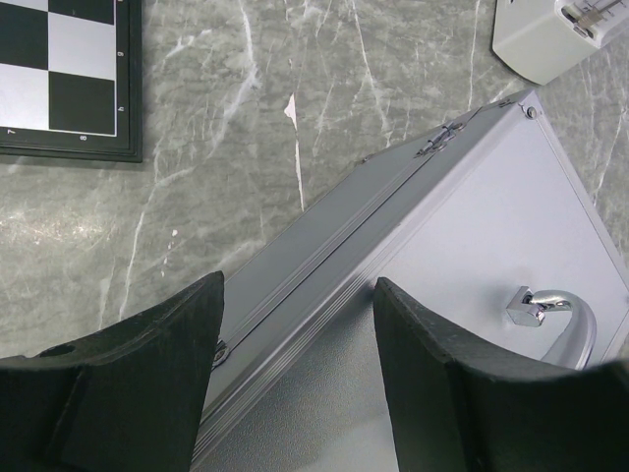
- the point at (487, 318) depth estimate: 18 centimeters
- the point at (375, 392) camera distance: 15 centimeters
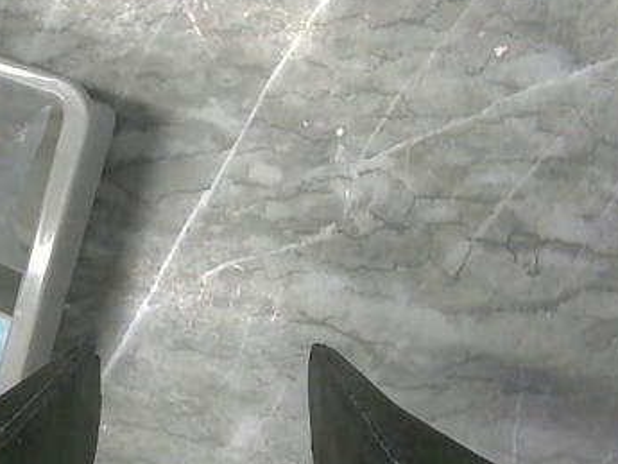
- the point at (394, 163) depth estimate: 21 centimeters
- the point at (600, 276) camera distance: 20 centimeters
